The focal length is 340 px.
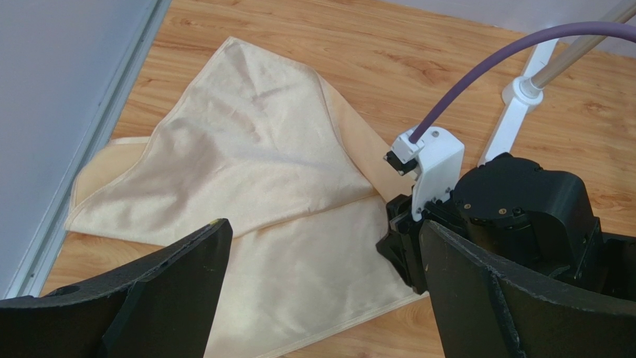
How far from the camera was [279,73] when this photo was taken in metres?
0.518

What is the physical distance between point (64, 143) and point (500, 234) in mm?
516

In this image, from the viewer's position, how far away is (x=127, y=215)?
0.401 meters

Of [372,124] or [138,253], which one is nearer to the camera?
[138,253]

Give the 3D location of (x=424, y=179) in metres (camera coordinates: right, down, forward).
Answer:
(0.087, 0.001, 0.276)

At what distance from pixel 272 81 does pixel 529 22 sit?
0.494 metres

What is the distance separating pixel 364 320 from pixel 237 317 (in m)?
0.142

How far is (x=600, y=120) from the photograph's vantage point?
572mm

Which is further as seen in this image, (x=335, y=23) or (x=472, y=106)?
(x=335, y=23)

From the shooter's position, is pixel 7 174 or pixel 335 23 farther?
pixel 335 23

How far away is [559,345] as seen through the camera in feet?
0.194

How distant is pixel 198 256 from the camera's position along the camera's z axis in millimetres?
112

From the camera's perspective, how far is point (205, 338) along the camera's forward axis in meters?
0.120

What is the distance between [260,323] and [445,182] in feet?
0.805

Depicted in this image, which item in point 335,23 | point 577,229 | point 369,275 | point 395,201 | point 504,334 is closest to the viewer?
point 504,334

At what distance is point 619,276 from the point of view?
197mm

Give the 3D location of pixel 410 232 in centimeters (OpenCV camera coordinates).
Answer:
(8.2, 4.7, 29.7)

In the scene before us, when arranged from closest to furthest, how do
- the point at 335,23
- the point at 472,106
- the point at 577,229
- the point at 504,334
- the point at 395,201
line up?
the point at 504,334 → the point at 577,229 → the point at 395,201 → the point at 472,106 → the point at 335,23

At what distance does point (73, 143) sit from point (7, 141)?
0.334ft

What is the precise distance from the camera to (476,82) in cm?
56.9

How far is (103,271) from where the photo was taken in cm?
37.3

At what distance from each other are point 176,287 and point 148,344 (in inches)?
0.68

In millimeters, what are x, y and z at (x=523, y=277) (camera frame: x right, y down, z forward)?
(52, 25, 84)
